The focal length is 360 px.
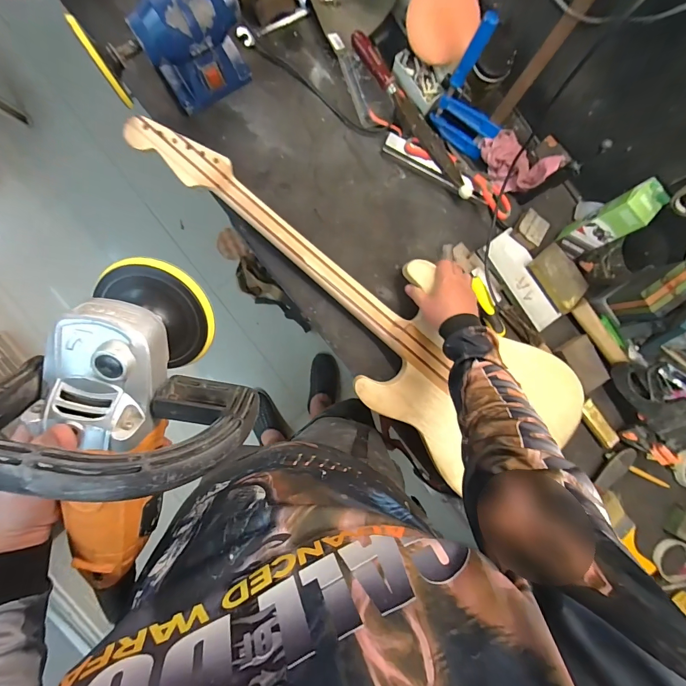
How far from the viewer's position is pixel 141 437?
0.978ft

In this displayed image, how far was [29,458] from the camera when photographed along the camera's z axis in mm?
216

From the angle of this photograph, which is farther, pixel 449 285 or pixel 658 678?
pixel 449 285

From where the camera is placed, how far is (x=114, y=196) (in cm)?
137.7

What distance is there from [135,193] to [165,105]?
855mm

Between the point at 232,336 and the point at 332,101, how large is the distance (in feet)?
3.20

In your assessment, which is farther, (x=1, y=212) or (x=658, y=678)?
(x=1, y=212)

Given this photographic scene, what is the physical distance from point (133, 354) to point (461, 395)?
1.355 feet

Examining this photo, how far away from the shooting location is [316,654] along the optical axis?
0.646 feet

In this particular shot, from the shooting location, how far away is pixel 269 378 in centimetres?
147.1

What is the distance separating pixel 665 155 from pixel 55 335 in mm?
805

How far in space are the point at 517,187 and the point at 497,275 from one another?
16.7 centimetres

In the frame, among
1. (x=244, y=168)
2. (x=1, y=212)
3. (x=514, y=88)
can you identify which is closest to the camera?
(x=514, y=88)

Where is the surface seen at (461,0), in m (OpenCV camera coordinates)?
(0.197, -0.569, 0.590)

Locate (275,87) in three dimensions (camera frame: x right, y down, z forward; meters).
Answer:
(-0.128, -0.479, 0.666)

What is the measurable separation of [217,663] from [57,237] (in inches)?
67.25

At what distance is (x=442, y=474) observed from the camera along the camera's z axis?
2.196 feet

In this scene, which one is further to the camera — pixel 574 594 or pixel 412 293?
pixel 412 293

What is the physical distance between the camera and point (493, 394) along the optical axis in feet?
1.53

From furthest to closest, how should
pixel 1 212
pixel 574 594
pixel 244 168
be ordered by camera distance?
pixel 1 212
pixel 244 168
pixel 574 594

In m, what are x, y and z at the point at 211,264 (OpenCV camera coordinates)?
(-0.517, -0.311, 1.401)

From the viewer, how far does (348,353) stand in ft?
2.27

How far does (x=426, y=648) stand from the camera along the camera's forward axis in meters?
0.19
